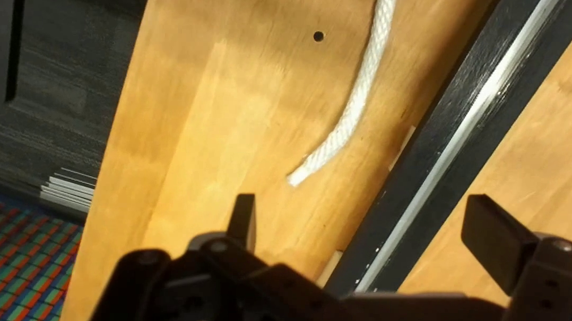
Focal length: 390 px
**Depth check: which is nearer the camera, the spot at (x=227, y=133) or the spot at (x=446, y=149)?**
The spot at (x=446, y=149)

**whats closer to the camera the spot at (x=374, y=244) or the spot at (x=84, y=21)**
The spot at (x=374, y=244)

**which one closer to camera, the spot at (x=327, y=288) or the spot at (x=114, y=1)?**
The spot at (x=327, y=288)

